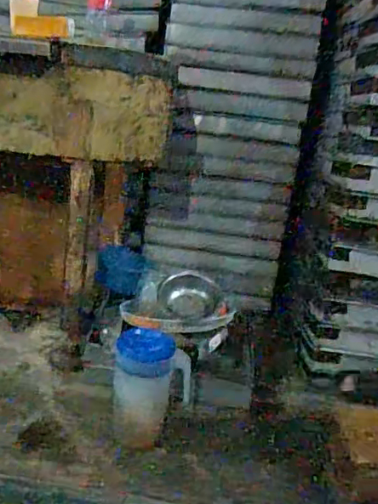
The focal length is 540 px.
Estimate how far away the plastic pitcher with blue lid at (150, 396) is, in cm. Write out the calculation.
Edges: (148, 328), (148, 448)
Actual span ≈ 27.5 cm
Apparent span = 448 - 328 = 120 px
Depth = focal length · actual span / apparent span = 540 · 27.5 / 120 = 123.8 cm
